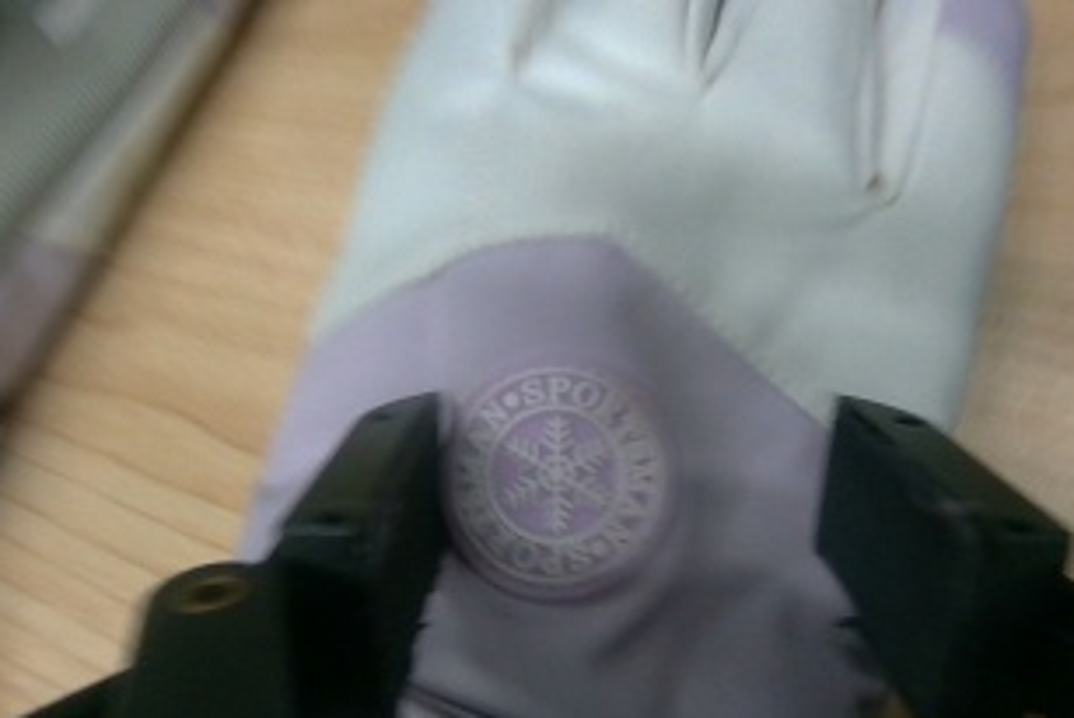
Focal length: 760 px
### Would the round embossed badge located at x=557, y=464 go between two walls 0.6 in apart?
No.

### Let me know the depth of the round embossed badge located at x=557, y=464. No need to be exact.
Approximately 4 in.

